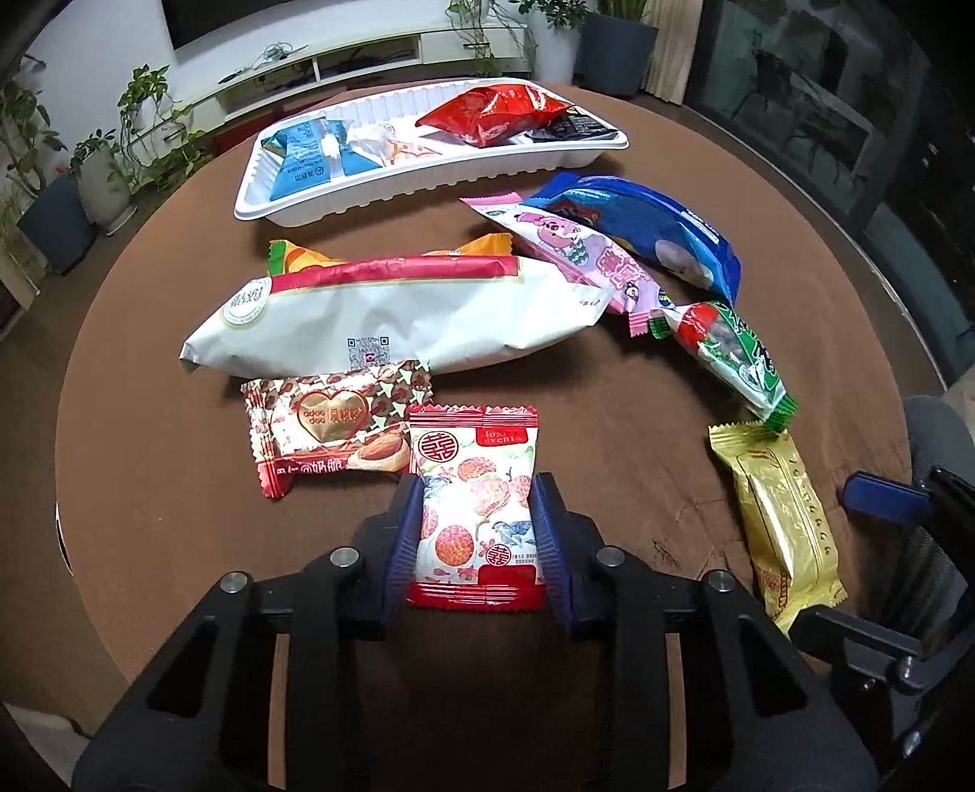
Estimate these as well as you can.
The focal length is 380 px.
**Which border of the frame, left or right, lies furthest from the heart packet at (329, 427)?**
Right.

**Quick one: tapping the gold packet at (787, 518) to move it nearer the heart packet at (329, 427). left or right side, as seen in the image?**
Right.

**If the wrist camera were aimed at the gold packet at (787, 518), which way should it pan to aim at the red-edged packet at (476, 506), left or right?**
Left.

